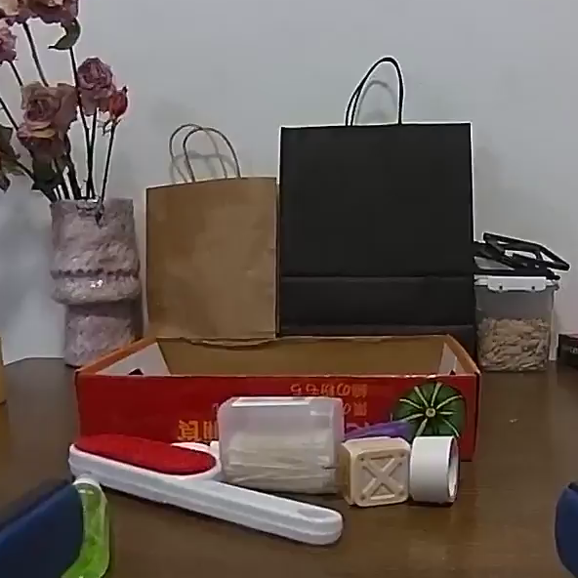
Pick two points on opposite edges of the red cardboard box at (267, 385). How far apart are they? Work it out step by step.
Physical size ≈ 32.4 cm
Edges: (76, 375), (478, 398)
Size in the image = √((478 − 76)² + (398 − 375)²) = 403 px
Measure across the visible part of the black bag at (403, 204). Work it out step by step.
Physical size ≈ 24.9 cm
Edges: (279, 204), (472, 204)
Size in the image = 472 − 279 = 193 px
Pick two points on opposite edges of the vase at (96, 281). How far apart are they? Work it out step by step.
Physical size ≈ 12.3 cm
Edges: (55, 283), (140, 280)
Size in the image = √((140 − 55)² + (283 − 280)²) = 85 px
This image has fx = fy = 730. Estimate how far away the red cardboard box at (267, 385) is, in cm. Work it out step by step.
Distance = focal length × physical size / size in the image = 730 × 32.4 / 403 = 58.7 cm
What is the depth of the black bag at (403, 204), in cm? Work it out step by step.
Distance = focal length × physical size / size in the image = 730 × 24.9 / 193 = 94.2 cm
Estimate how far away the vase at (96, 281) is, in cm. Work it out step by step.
Distance = focal length × physical size / size in the image = 730 × 12.3 / 85 = 105.6 cm
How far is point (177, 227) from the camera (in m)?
1.025
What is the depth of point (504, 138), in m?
0.995
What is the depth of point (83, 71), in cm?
87.2
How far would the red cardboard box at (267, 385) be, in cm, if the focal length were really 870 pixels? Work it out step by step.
Distance = focal length × physical size / size in the image = 870 × 32.4 / 403 = 69.9 cm
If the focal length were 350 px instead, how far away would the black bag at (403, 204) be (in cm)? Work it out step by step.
Distance = focal length × physical size / size in the image = 350 × 24.9 / 193 = 45.2 cm
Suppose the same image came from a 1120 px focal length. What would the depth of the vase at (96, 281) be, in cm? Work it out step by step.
Distance = focal length × physical size / size in the image = 1120 × 12.3 / 85 = 162.1 cm
